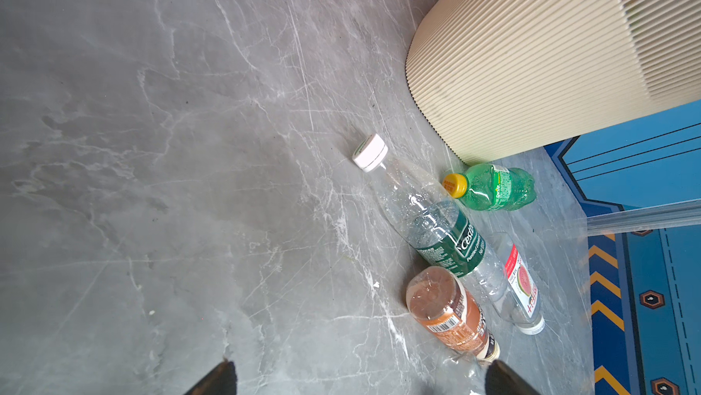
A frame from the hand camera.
To slide the cream slatted bin at pixel (524, 74) to the horizontal centre of the photo, which way should it move, right or left?
Answer: left
Is the gripper's left side, from the camera's view, the side facing the green bottle at pixel (491, 186)?
Answer: no
